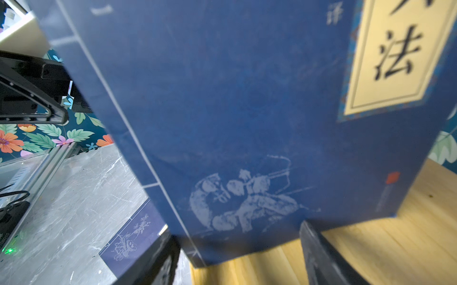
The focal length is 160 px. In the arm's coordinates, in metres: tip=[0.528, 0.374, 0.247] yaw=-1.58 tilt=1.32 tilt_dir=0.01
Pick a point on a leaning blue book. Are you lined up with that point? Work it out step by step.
Leaning blue book: at (247, 111)
Where the gripper would land if it went straight down: (237, 229)
Error right in the picture ≈ 0.010 m
Error up in the picture ≈ 0.015 m
Picture right, in the arm's axes = (cos(yaw), sin(yaw)) = (cos(-1.58), sin(-1.58)) = (-0.009, -1.000)
Picture up, in the arm's axes = (-sin(yaw), cos(yaw)) = (1.000, -0.009)
Move = error right × picture right + error up × picture up = 0.010 × (-0.009, -1.000) + 0.015 × (1.000, -0.009) = (0.015, -0.010) m
New position = tip + move = (0.528, 0.374) + (0.015, -0.010) = (0.543, 0.364) m
Length of the move = √(0.015² + (-0.010)²) = 0.018 m
Lined up (within 0.02 m)? 0.018 < 0.02, so yes
